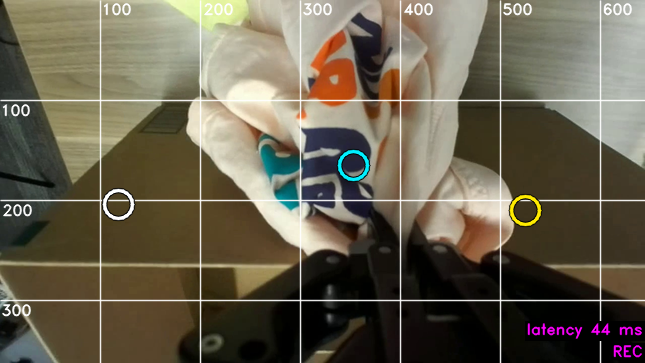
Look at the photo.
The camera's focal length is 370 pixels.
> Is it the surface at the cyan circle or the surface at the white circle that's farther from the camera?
the surface at the white circle
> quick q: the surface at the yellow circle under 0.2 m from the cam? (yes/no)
no
